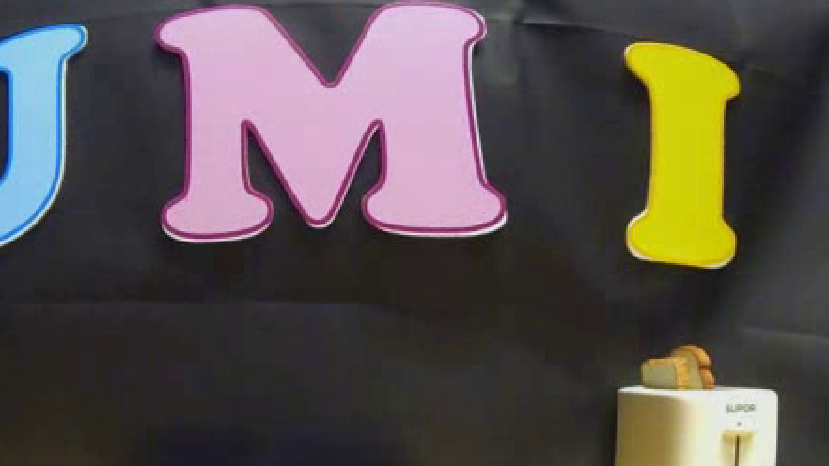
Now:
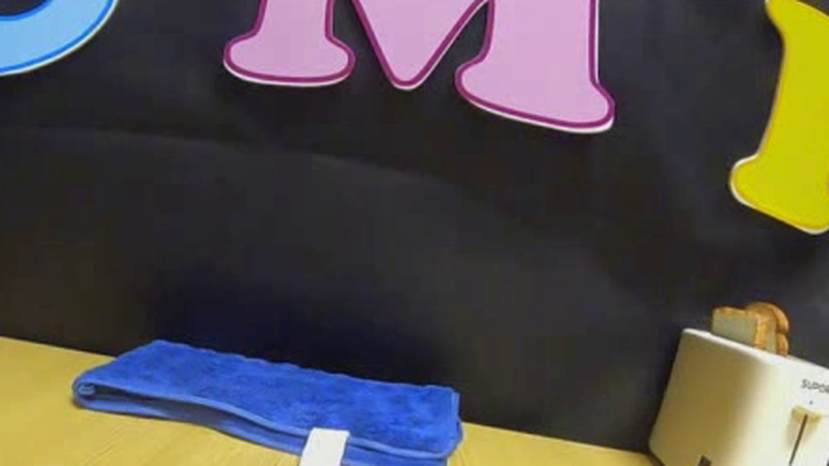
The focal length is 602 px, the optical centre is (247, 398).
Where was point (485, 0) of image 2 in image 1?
[376, 127]
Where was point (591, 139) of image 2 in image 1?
[491, 238]
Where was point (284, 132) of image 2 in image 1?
[223, 283]
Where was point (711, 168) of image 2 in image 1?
[606, 233]
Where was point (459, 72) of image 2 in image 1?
[364, 201]
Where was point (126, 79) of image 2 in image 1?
[80, 250]
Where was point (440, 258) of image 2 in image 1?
[379, 373]
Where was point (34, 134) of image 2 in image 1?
[6, 306]
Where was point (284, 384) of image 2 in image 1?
out of view
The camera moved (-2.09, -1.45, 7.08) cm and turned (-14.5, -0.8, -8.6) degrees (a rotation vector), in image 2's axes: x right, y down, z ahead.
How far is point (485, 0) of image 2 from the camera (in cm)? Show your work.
Same point in image 1: (376, 127)
Lens distortion: too large to triangulate
Depth by eye ~ 42.8 cm
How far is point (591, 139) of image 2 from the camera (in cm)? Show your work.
Same point in image 1: (491, 238)
Lens distortion: too large to triangulate
Depth by eye ~ 48.0 cm
